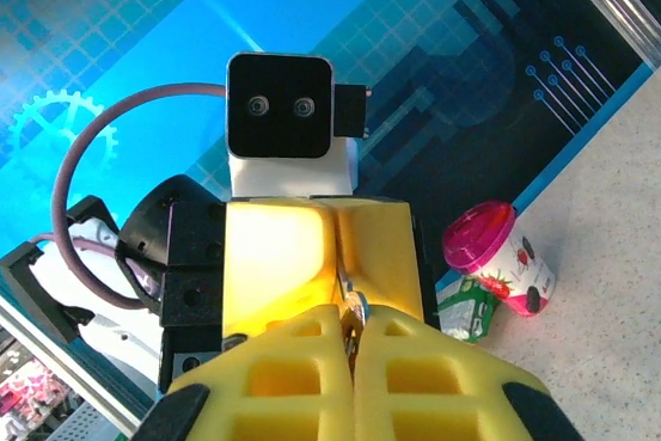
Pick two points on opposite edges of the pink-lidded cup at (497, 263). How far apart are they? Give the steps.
Physical size ≈ 13.0 cm
Edges: (466, 211), (529, 316)
Size in pixels = √((529 - 466)² + (316 - 211)²) = 122 px
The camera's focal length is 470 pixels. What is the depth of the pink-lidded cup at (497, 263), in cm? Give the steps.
Distance from the camera = focal length × physical size / size in pixels = 470 × 13.0 / 122 = 50.1 cm
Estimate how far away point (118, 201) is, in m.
0.717
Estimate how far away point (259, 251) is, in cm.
10.9
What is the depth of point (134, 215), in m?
0.238
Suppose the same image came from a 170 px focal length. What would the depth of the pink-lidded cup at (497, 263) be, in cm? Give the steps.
Distance from the camera = focal length × physical size / size in pixels = 170 × 13.0 / 122 = 18.1 cm
